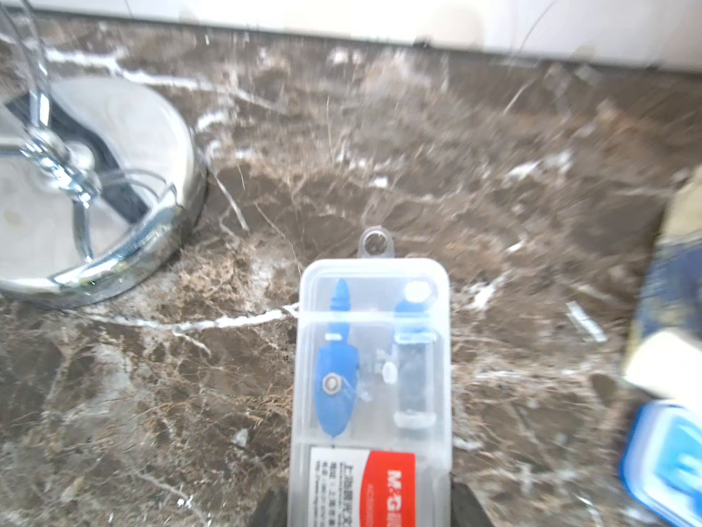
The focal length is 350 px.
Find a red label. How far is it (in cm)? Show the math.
Location: (387, 505)
Edges: (360, 509), (415, 509)
Size in the image = 415 - 360 = 55 px
Actual size ≈ 1.3 cm
Distance = focal length * actual size / size in the image = 350 * 1.3 / 55 = 8.3 cm
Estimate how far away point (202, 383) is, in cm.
18.7
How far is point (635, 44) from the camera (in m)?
0.279
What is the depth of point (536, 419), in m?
0.183
